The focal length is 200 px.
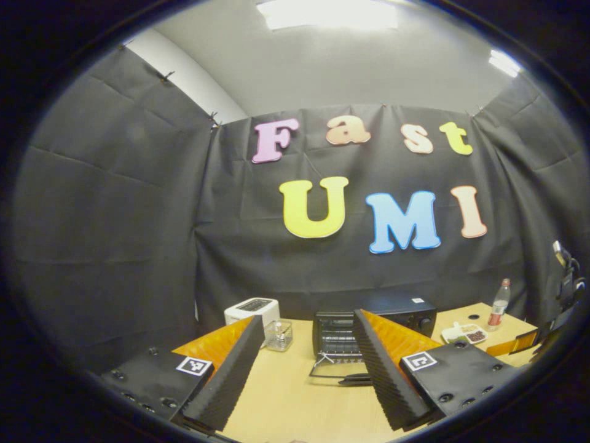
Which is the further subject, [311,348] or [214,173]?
[214,173]

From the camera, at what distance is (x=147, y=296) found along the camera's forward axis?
63.9 cm

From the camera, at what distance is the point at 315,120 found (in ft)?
3.714

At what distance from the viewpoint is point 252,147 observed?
3.907 feet

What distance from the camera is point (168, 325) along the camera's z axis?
68.4cm

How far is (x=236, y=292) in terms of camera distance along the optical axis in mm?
969

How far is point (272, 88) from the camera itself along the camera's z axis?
81.60 inches

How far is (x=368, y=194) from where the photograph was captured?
924mm

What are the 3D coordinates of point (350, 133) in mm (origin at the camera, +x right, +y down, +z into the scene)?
(326, -604, 1041)

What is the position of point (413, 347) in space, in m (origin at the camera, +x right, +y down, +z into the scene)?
(0.065, 0.079, 0.072)

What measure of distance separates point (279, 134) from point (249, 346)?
1.291m

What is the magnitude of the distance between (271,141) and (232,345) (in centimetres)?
126.2

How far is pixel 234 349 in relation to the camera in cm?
8.8

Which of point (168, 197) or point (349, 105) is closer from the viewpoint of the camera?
point (168, 197)

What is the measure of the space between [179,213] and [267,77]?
2.263 m

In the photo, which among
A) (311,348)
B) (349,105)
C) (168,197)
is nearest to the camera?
(311,348)

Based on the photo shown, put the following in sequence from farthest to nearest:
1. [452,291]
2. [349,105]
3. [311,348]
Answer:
[349,105], [452,291], [311,348]

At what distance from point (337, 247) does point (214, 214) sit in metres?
0.728

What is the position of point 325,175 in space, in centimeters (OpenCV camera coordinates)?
(16.0, -27.5, 100.5)

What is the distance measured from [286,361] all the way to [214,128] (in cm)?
167.9

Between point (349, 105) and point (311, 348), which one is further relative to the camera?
point (349, 105)

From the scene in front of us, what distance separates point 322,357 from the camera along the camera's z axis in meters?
0.495

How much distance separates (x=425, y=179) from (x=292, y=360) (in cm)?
111.1
